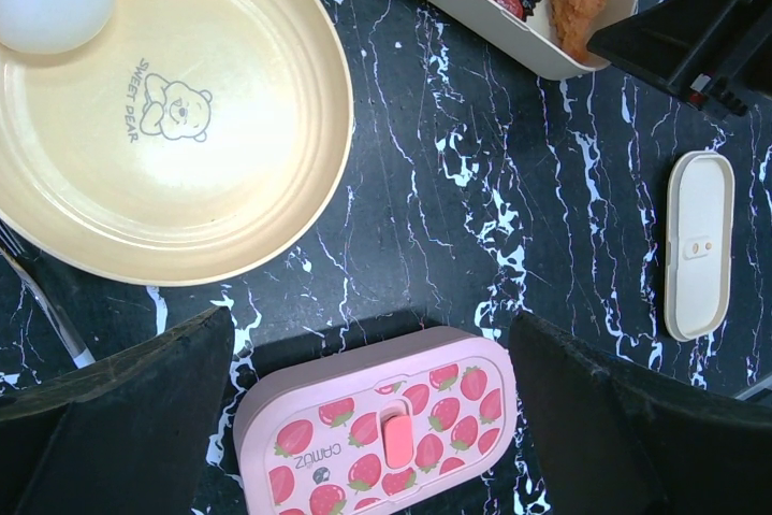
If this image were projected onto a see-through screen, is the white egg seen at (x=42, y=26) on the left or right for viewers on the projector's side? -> left
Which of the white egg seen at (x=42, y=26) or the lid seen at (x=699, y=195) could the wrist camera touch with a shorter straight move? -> the white egg
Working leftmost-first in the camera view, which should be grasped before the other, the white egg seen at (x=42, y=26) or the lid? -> the white egg
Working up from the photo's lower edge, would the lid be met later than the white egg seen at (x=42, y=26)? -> no
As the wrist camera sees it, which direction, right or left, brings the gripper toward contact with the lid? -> right
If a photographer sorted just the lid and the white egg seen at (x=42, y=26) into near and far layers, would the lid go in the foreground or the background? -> the background
